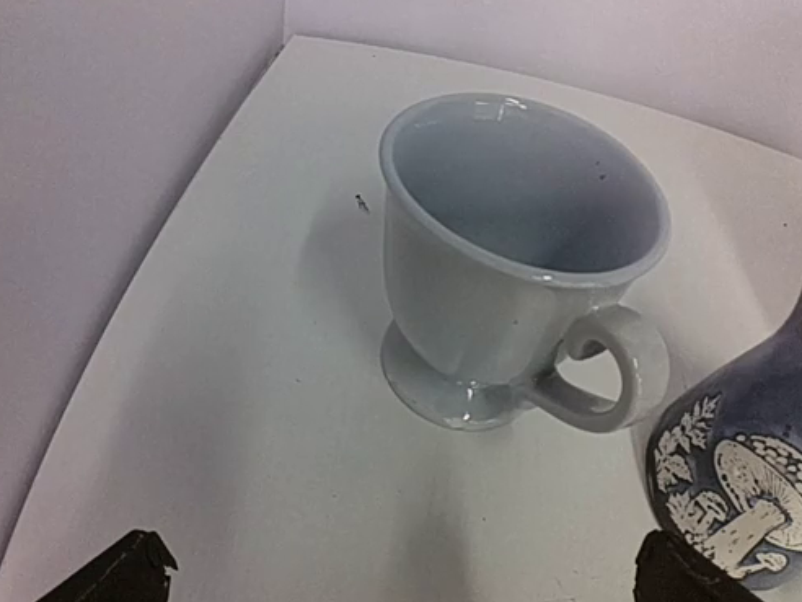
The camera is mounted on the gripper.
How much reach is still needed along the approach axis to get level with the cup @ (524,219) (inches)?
Roughly 4.9 inches ahead of the tips.
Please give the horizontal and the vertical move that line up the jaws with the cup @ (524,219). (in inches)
Roughly 1.7 inches right and 1.0 inches up.
